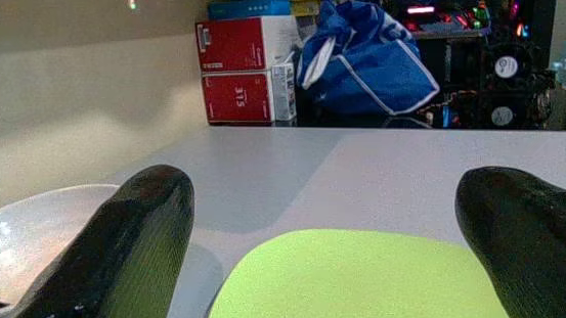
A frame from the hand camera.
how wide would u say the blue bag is 8.9 in or so.
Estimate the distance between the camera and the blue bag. The blue bag sits about 30.7 in away.
